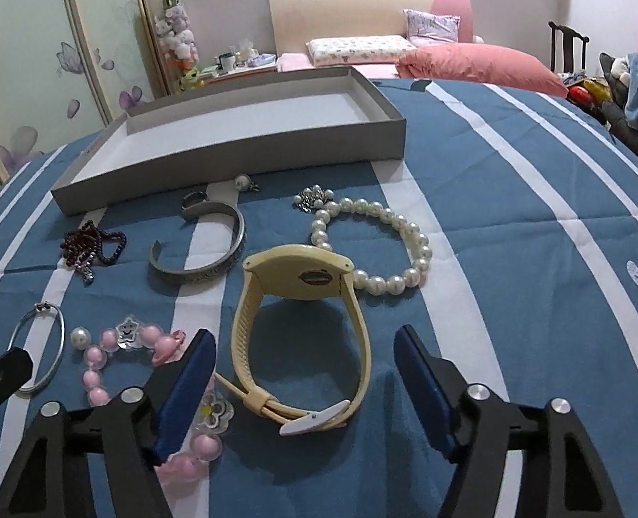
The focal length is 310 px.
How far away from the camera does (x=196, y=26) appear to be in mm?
1573

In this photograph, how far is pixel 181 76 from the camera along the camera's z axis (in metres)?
1.708

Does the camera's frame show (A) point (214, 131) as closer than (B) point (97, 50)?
Yes

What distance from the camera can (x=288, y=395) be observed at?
12.0 cm

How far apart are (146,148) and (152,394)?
32.5 centimetres

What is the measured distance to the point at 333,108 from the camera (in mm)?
317

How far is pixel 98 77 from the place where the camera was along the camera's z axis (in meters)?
1.045

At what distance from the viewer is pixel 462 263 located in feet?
0.523

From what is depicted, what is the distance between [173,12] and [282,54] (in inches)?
32.50

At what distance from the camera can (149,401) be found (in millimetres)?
66

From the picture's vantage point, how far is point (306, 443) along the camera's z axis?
10.6 cm

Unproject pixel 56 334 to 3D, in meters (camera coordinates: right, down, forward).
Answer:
(-0.170, 0.051, 0.142)

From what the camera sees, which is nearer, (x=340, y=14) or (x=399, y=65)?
(x=399, y=65)

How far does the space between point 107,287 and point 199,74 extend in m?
1.971

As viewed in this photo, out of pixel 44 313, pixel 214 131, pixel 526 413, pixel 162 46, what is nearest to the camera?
pixel 526 413

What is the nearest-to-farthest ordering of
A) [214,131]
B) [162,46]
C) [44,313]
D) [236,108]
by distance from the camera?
1. [44,313]
2. [214,131]
3. [236,108]
4. [162,46]

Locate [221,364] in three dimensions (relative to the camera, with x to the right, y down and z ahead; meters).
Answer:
(-0.045, 0.049, 0.131)

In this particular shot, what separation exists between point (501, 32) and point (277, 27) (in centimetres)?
180.1

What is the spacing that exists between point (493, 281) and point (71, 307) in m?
0.261

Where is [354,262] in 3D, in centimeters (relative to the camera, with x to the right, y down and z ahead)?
(1.9, 0.2, 16.6)

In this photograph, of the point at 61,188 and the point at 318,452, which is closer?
the point at 318,452

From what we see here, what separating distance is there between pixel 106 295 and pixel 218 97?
302 millimetres

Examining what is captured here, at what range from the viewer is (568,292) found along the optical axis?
0.137 meters
